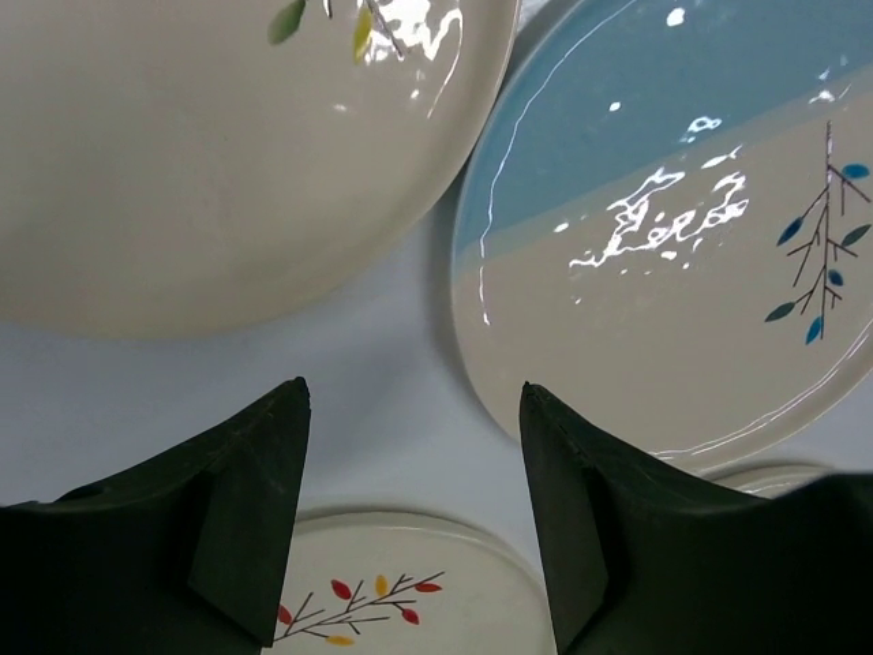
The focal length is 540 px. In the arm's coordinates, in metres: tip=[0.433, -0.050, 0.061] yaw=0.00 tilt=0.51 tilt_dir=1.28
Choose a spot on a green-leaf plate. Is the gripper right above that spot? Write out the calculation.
Green-leaf plate: pixel (205, 149)
Going straight down, the gripper lands at: (401, 333)
Gap right in the image ≈ -0.055 m
Gap up in the image ≈ 0.064 m
Image right, in the arm's axes = (cos(yaw), sin(yaw)) = (cos(0.00), sin(0.00)) = (1.000, 0.000)
Image up, in the arm's axes = (-sin(yaw), cos(yaw)) = (0.000, 1.000)
Move = gap right × image right + gap up × image up = -0.055 × (1.000, 0.000) + 0.064 × (0.000, 1.000) = (-0.055, 0.064) m
Target = tip + move = (0.433, -0.050) + (-0.055, 0.064) = (0.378, 0.014) m
Distance to move = √((-0.055)² + 0.064²) = 0.084 m
Lined up (within 0.02 m)? 0.084 ≥ 0.02, so no
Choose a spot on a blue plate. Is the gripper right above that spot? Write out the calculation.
Blue plate: pixel (682, 246)
Going straight down, the gripper lands at: (401, 333)
Gap right in the image ≈ 0.106 m
Gap up in the image ≈ 0.027 m
Image right, in the arm's axes = (cos(yaw), sin(yaw)) = (cos(0.00), sin(0.00)) = (1.000, 0.000)
Image up, in the arm's axes = (-sin(yaw), cos(yaw)) = (0.000, 1.000)
Move = gap right × image right + gap up × image up = 0.106 × (1.000, 0.000) + 0.027 × (0.000, 1.000) = (0.106, 0.027) m
Target = tip + move = (0.433, -0.050) + (0.106, 0.027) = (0.539, -0.023) m
Distance to move = √(0.106² + 0.027²) = 0.109 m
Lined up (within 0.02 m)? 0.109 ≥ 0.02, so no
